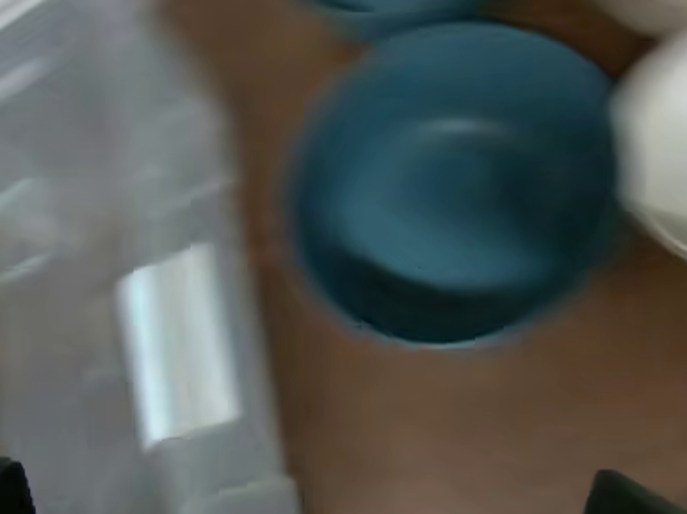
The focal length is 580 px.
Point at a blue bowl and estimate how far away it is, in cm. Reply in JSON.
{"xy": [456, 214], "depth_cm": 32.9}
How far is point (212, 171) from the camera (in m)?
0.41
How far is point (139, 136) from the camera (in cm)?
42.2
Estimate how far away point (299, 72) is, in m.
0.39
